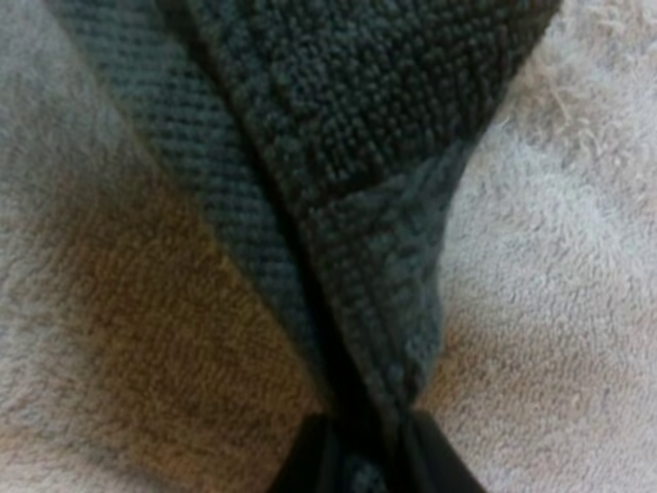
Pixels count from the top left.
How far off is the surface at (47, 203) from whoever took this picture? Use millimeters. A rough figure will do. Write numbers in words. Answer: one hundred fifty-one millimetres
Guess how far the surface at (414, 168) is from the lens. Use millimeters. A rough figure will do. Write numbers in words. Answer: one hundred thirty-three millimetres
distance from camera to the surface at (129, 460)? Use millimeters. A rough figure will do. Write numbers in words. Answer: one hundred seventy millimetres
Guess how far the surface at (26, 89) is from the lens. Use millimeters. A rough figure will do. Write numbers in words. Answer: one hundred forty-three millimetres
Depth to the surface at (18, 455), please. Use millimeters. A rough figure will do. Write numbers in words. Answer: one hundred sixty-three millimetres
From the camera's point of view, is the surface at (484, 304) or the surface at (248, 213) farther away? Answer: the surface at (484, 304)
